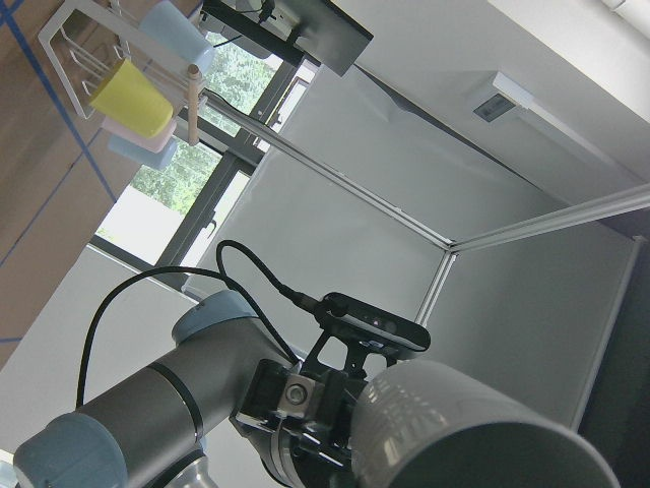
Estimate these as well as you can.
Pixel (438, 415) is at a depth of 0.16m.
When pixel (376, 147) and pixel (648, 115) are compared by camera distance, the farther is pixel (376, 147).
Pixel (447, 132) is farther from the camera than pixel (330, 63) by 1.73m.
The camera is separated from pixel (541, 95) by 2.45m.
Seen from the camera, pixel (114, 103) lies at a depth of 0.58m.
The Euclidean distance from pixel (330, 63) to pixel (376, 147) measures 1.62m.
